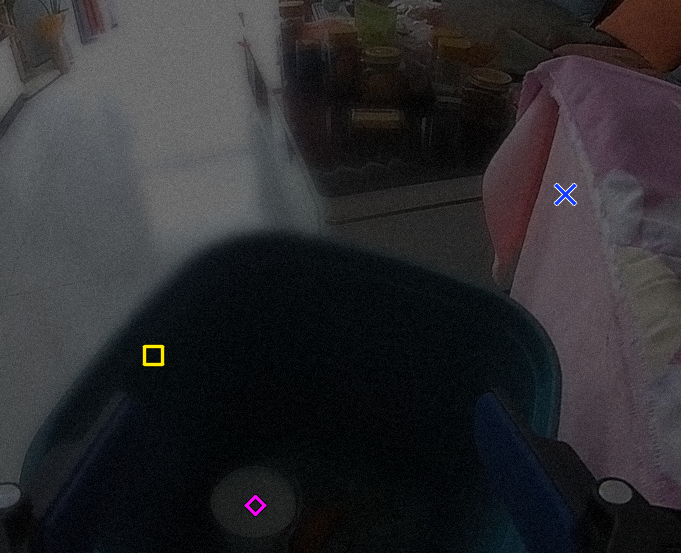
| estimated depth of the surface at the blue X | 32 centimeters |
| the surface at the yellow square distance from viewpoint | 22 centimeters |
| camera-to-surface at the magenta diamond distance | 27 centimeters |
